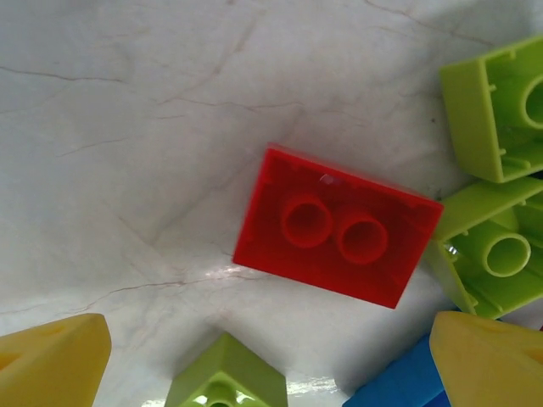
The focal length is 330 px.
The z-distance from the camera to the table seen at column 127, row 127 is 10 centimeters.
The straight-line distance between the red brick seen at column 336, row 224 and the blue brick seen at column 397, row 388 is 7 centimeters.
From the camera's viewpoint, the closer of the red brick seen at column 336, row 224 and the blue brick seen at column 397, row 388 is the red brick.
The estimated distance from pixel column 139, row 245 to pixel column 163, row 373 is 5 centimeters.
